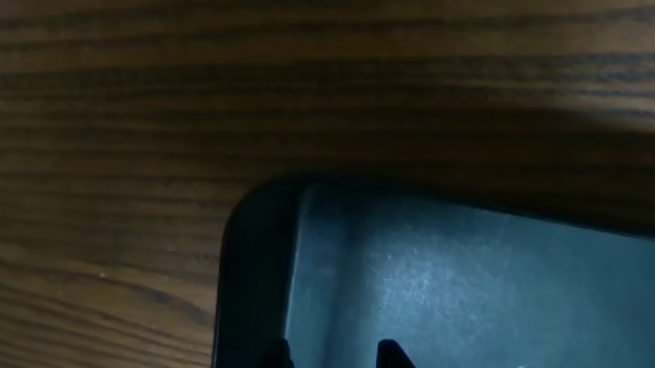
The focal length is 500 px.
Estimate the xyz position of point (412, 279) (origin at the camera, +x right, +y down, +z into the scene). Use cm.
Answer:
(2.7, 3.1, 16.0)

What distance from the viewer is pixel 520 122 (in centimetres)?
14.7

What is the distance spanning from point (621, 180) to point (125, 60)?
0.521 ft

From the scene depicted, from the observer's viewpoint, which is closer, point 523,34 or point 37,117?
point 523,34

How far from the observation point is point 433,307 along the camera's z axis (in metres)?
0.161

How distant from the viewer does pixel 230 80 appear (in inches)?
6.21

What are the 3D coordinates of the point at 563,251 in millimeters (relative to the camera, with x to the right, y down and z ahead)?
(72, 21, 151)

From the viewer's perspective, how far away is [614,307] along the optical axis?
0.152 m

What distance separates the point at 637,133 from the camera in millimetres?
143

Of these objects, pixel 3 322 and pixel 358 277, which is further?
pixel 3 322

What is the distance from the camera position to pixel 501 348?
0.526 ft

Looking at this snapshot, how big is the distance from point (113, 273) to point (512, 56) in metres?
0.153

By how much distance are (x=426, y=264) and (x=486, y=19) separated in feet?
0.249

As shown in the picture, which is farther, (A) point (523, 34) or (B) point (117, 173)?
(B) point (117, 173)

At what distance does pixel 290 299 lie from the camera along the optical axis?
16.8 cm

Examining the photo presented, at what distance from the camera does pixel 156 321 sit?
0.604 feet
